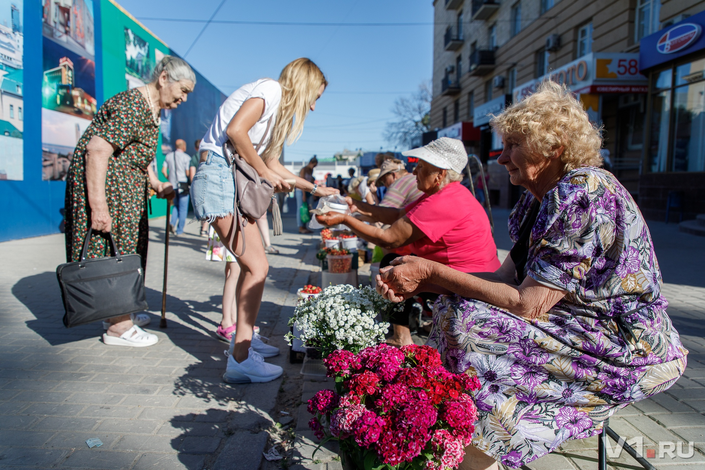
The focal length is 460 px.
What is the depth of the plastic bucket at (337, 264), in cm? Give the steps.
Opposite edges: (326, 256), (352, 256)
True span ≈ 27.4 cm
Span in pixels = 352 − 326 = 26 px
Distance = focal length × true span ÷ span in pixels = 460 × 27.4 ÷ 26 = 484.8 cm
